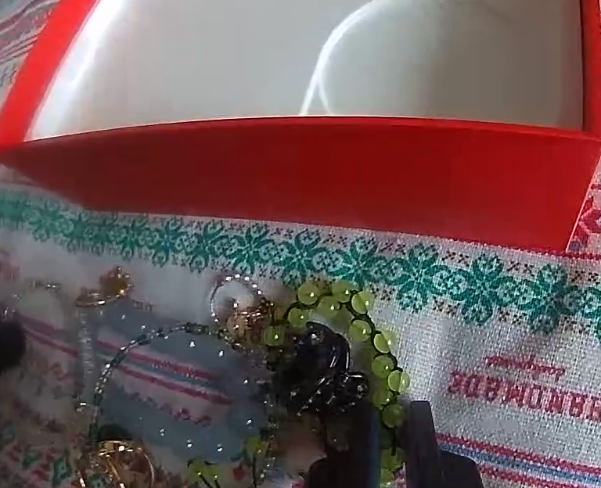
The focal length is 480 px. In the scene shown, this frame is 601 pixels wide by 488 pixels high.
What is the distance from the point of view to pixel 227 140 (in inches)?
3.97

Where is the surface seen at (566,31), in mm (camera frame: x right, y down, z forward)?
(57, -50, 90)

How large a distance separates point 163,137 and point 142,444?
0.330 ft

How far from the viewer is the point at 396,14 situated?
0.117 m

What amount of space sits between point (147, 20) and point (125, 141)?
0.248ft

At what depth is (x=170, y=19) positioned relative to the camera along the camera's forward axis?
154 mm

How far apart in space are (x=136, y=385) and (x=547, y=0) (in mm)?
168

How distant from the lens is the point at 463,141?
0.078m

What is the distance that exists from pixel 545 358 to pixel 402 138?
0.219ft

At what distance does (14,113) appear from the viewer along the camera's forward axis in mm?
150

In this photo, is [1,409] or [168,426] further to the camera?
[1,409]

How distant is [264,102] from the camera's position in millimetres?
125

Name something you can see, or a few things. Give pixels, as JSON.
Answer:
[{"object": "green bead bracelet", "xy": [368, 338]}]

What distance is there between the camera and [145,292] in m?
0.164

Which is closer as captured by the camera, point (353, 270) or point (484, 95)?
point (484, 95)

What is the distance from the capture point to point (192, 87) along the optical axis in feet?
0.452

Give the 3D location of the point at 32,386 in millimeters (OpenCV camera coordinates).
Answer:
(-113, 54, 171)

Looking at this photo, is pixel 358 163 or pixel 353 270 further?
pixel 353 270
